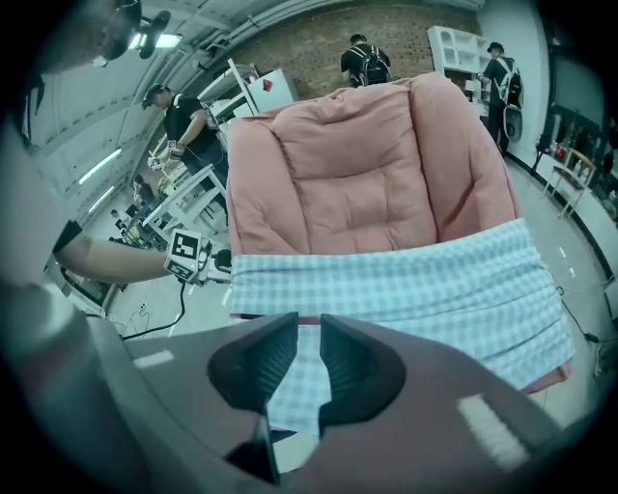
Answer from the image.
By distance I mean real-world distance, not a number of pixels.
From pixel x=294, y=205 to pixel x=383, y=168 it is 24 centimetres.
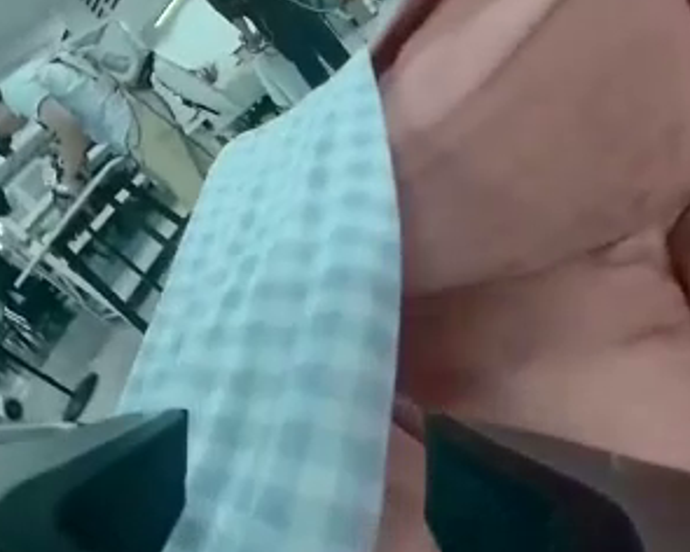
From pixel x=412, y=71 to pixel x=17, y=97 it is 155 centimetres.
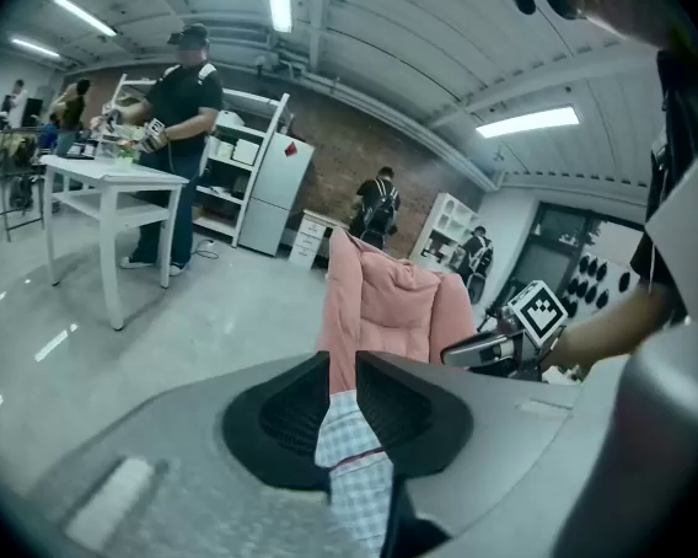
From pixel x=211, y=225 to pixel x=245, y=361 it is 190 centimetres.
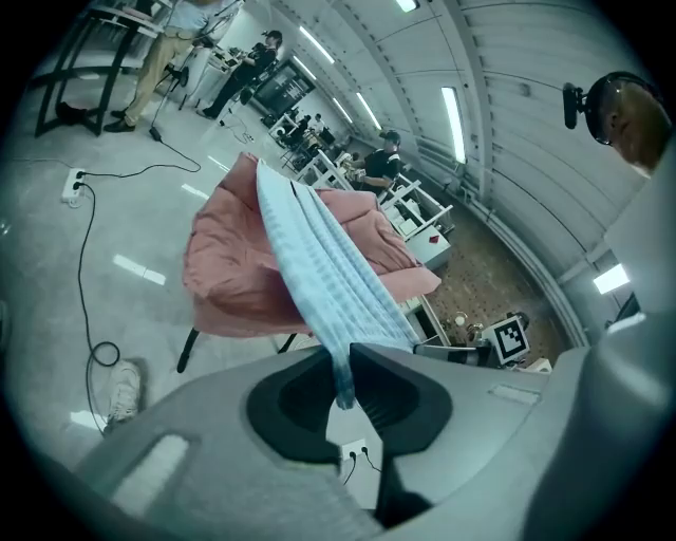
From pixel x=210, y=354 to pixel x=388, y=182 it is 228 centimetres.
